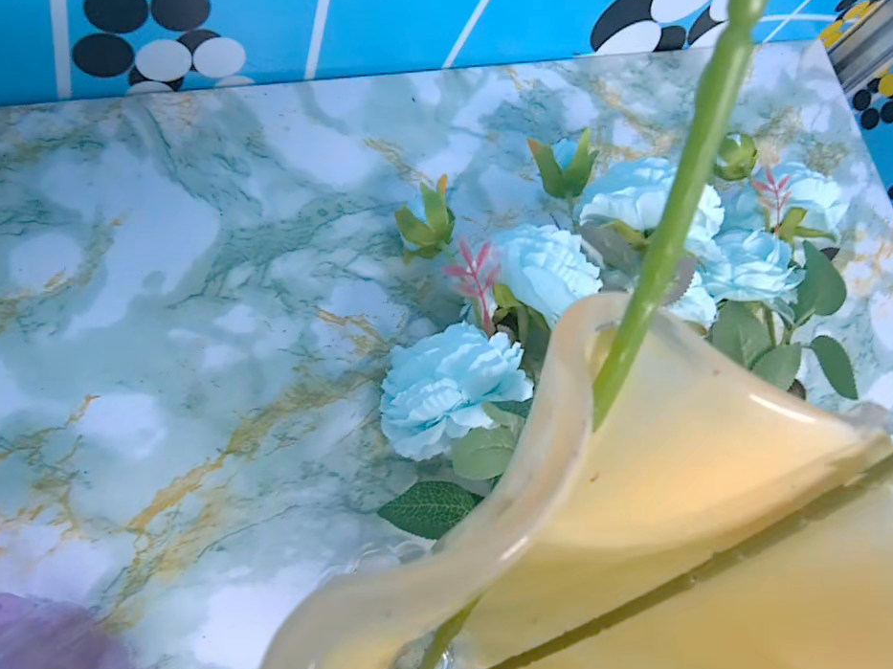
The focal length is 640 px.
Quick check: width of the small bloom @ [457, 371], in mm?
45 millimetres
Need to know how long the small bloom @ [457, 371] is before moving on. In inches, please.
2.7 inches
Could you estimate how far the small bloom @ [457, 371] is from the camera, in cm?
28.7 centimetres
